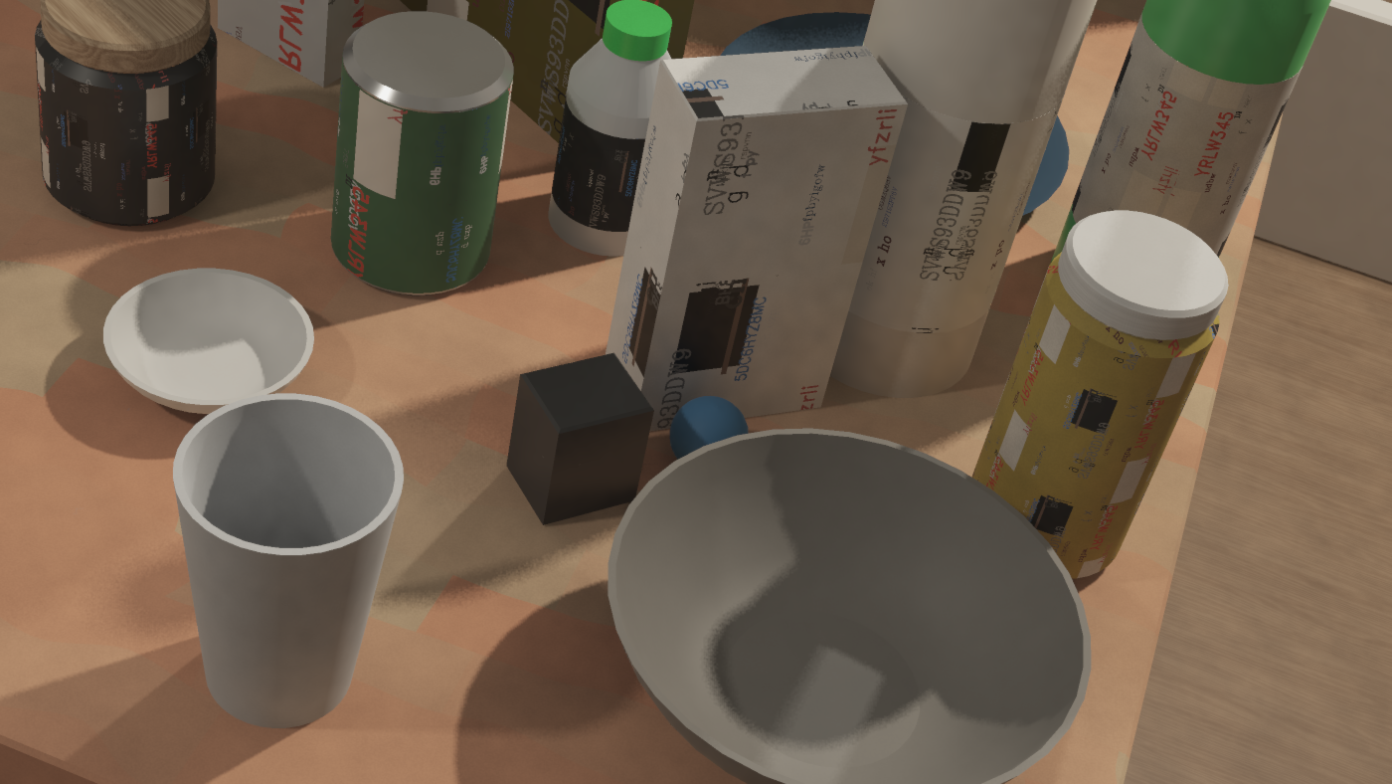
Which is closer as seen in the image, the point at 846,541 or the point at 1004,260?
the point at 846,541

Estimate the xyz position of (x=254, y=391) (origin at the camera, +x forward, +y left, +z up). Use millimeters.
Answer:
(871, 187, 0)

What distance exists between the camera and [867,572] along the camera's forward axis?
0.84m

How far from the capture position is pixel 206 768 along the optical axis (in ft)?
2.41

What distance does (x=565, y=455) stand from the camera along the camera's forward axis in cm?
82.4

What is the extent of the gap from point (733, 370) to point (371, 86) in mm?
196

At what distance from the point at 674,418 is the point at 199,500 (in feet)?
0.75

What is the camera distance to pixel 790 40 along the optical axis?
1129 mm

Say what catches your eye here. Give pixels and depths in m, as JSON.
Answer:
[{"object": "bowl", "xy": [208, 338], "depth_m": 0.891}, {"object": "jar", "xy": [1102, 380], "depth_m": 0.796}]

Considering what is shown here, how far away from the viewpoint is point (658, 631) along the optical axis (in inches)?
31.13

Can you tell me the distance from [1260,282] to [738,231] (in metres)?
1.48

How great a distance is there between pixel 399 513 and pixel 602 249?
0.657 ft

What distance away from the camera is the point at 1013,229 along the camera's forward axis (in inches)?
35.62

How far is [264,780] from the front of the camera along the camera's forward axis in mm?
735

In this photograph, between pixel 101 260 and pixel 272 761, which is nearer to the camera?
pixel 272 761

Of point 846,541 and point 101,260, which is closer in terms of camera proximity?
point 846,541

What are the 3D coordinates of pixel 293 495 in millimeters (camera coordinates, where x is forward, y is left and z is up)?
(752, 147, -38)

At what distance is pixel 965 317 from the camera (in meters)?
0.92
